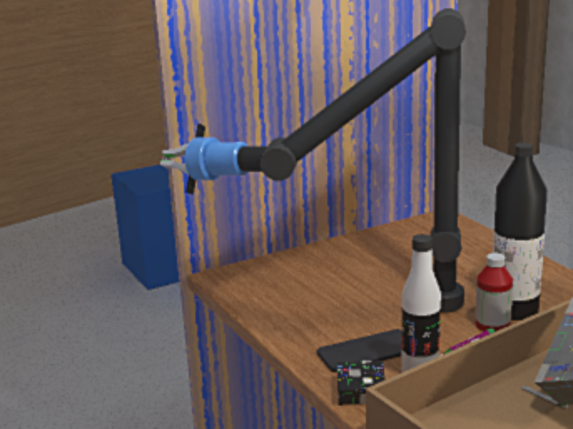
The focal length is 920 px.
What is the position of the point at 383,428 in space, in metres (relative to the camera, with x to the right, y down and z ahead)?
(0.135, 0.297, 1.262)

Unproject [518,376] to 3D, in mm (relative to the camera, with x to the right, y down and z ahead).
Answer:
(366, 256, 1410)

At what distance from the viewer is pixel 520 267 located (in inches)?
60.75

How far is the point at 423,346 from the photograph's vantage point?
1402 mm

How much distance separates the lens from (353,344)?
4.992 ft

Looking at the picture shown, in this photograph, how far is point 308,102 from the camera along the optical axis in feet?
5.994

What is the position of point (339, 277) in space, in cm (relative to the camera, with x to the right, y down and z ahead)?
(10.5, 12.3, 177.6)

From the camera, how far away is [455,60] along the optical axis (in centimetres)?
146.5

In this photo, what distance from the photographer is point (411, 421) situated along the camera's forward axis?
1197mm

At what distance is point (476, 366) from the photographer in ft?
4.552

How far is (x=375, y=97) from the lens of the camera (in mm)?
1470

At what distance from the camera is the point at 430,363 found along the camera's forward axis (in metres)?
1.329
